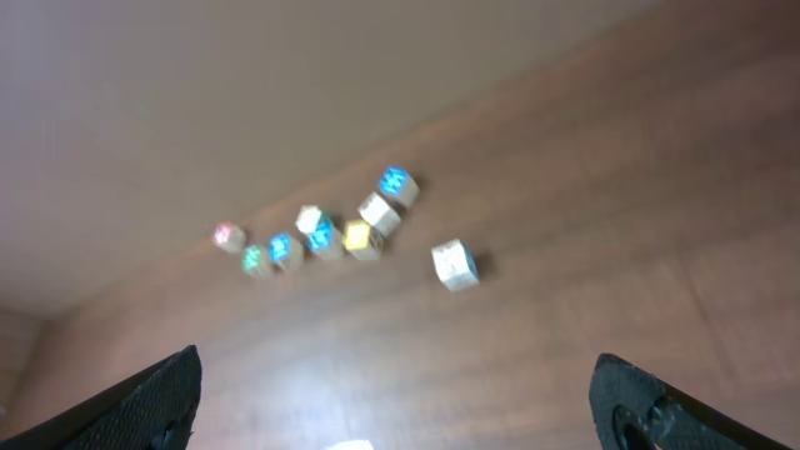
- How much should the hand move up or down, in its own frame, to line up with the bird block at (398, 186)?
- down: 87 mm
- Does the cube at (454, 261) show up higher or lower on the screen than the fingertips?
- higher
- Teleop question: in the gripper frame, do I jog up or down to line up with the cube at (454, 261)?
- down
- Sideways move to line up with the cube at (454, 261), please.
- right: 53 mm
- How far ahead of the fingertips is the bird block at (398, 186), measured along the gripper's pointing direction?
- approximately 380 mm
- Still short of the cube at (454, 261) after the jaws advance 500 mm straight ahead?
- no
